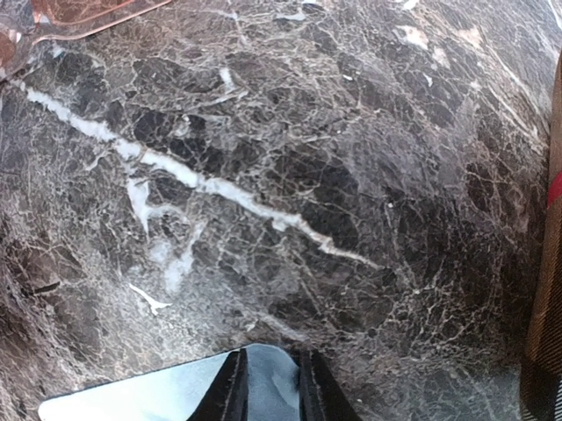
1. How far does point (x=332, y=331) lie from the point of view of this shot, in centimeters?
9.7cm.
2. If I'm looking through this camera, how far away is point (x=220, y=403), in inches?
2.5in.
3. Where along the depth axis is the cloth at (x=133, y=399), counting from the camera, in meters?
0.094m.
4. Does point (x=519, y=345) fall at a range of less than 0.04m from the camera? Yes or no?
No.
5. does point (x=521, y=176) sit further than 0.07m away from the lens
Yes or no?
Yes.
